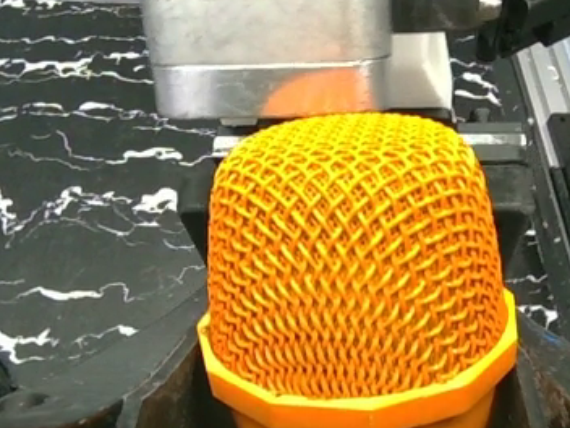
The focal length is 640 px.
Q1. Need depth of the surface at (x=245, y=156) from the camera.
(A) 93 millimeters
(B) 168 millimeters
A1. A

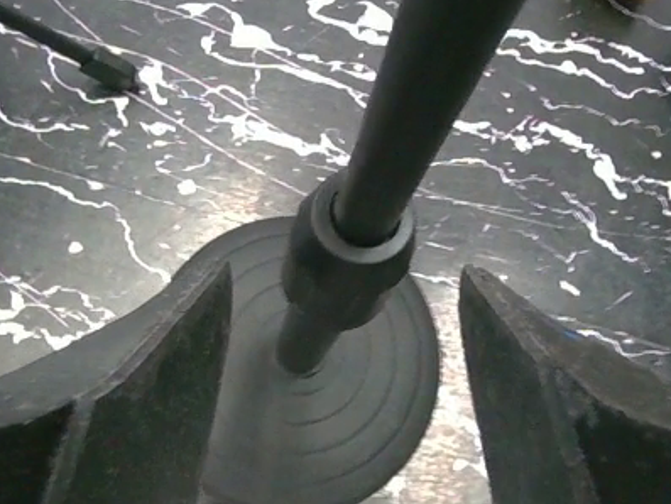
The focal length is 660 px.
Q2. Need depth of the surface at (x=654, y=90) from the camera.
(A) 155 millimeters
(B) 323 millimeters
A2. B

